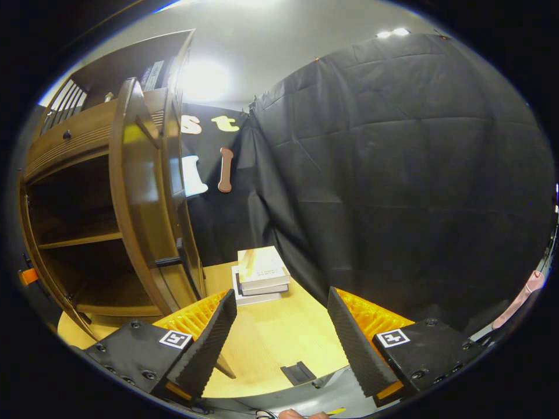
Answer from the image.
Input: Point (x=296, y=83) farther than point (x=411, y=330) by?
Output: 90.3 centimeters
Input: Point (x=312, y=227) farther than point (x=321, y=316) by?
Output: 53.1 centimeters
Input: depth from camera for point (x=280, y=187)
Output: 124.2 centimeters
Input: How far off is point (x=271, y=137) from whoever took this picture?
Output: 125.8 centimeters
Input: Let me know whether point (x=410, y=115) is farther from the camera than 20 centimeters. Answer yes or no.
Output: yes
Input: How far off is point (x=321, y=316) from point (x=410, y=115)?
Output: 84.5 centimeters
